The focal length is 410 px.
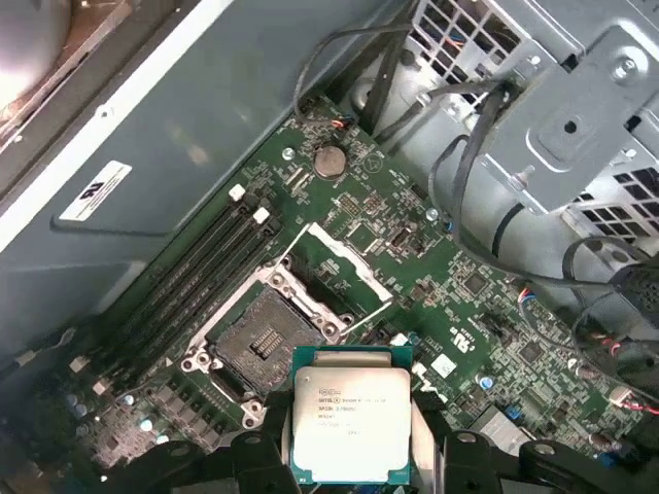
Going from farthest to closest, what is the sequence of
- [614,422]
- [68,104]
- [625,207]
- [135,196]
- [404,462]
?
[614,422]
[625,207]
[135,196]
[404,462]
[68,104]

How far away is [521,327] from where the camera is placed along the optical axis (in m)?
0.268

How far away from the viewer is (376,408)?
0.478 ft

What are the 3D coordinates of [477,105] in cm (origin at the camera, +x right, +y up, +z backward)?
(9.7, 9.6, -26.5)

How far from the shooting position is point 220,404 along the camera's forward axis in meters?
0.270

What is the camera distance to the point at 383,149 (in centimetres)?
28.0

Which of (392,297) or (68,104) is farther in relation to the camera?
(392,297)

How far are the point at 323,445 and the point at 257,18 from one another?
16.0cm

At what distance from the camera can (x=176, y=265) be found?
26.7cm

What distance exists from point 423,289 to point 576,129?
12.6cm

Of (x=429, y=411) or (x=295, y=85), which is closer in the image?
(x=429, y=411)

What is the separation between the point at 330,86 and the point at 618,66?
0.164 meters

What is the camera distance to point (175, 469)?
92 mm

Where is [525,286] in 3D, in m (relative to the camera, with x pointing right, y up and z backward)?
(0.121, -0.021, -0.250)

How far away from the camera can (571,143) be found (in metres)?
0.183

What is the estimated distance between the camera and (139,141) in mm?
154

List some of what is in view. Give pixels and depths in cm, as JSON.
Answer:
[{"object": "cpu", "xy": [350, 421], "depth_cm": 14.6}, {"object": "dark square socket", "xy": [266, 334], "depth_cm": 26.6}]

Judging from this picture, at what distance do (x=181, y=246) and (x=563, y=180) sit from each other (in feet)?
0.731
